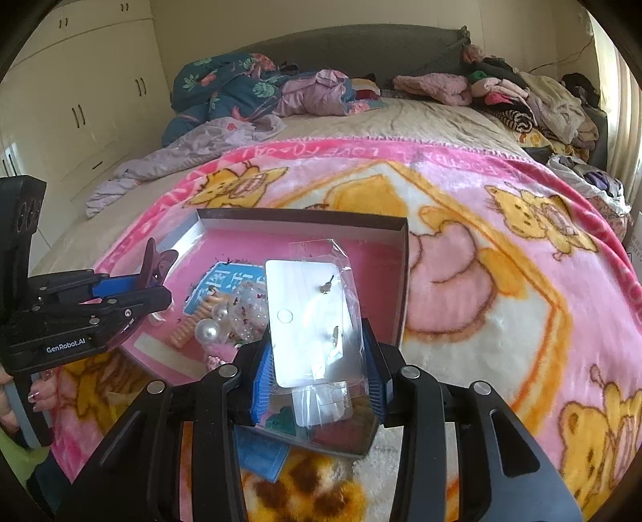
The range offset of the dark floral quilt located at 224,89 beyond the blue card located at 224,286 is 67 cm.
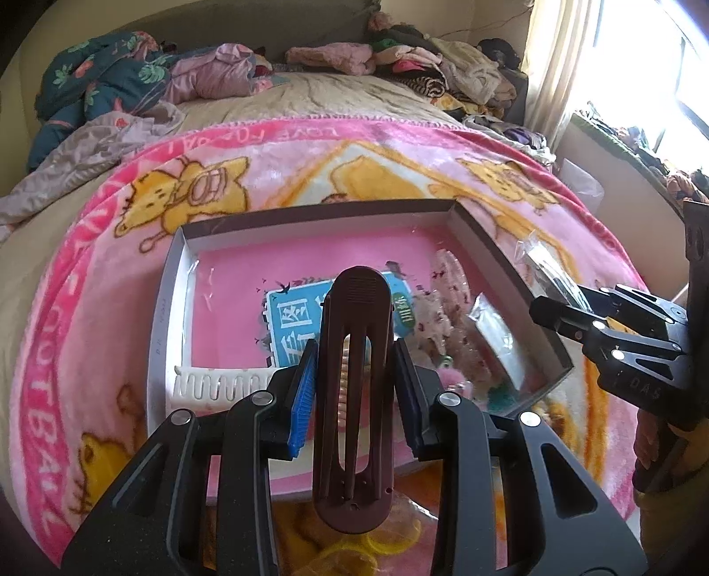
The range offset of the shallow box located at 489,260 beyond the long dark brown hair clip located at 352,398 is 16 cm.
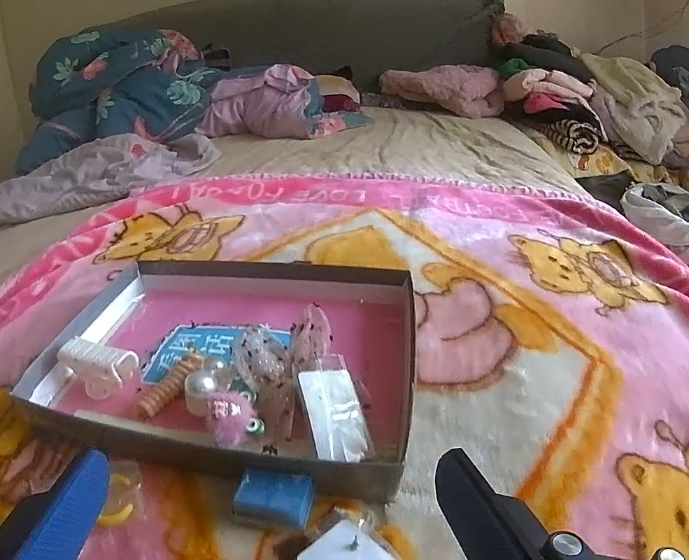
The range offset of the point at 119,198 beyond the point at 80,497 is 74 cm.
